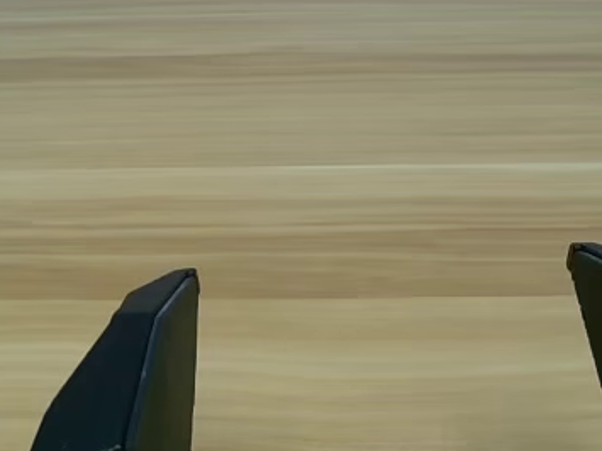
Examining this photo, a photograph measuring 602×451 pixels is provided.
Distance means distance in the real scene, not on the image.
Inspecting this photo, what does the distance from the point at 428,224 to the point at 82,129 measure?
176 millimetres

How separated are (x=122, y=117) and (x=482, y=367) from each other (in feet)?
0.720

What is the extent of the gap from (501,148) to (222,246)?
0.434 ft

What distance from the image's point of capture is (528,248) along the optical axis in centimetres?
23.8

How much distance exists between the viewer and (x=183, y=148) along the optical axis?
0.307 m

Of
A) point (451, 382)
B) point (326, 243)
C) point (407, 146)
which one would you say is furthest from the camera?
point (407, 146)

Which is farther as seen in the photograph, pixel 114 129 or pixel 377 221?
pixel 114 129

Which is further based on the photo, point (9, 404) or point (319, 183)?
point (319, 183)

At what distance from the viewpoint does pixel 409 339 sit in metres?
0.205

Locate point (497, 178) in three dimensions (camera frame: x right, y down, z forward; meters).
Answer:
(0.081, -0.019, 0.276)

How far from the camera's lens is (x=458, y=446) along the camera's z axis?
0.171 meters

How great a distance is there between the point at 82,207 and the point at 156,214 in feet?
0.107

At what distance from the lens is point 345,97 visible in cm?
34.0

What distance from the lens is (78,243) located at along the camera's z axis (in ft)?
0.830

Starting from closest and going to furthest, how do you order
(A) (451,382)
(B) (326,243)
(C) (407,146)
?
(A) (451,382)
(B) (326,243)
(C) (407,146)

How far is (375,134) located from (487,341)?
0.439 ft

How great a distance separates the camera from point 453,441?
0.172 meters

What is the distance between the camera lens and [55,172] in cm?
29.5

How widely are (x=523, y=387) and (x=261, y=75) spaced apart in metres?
0.234

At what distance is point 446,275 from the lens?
228 mm

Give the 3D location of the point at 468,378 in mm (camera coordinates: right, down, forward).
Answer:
(48, 44, 191)

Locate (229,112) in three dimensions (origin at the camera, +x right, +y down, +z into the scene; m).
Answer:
(-0.035, -0.055, 0.332)
